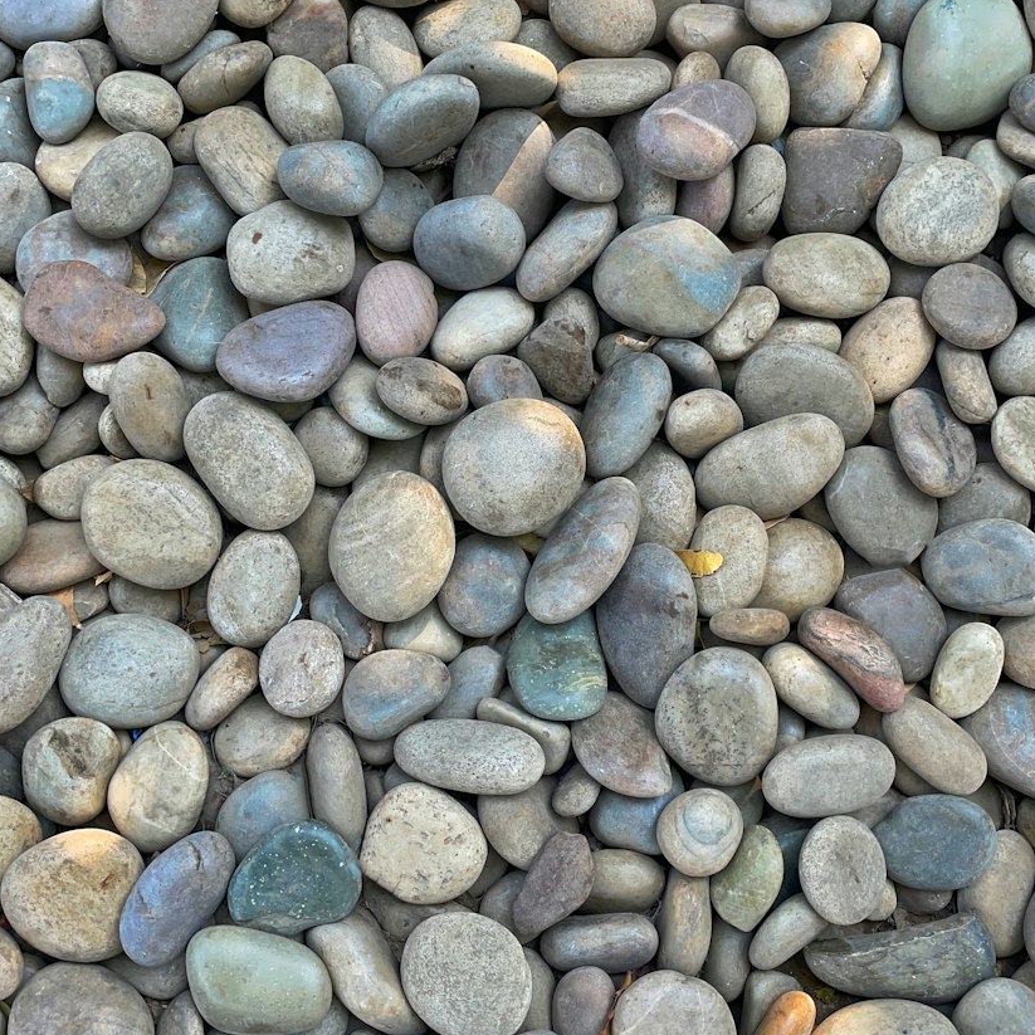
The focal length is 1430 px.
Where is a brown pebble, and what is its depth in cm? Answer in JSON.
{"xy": [87, 313], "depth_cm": 58.8}
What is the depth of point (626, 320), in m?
0.604
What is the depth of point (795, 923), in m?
0.552
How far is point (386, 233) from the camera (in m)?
0.615
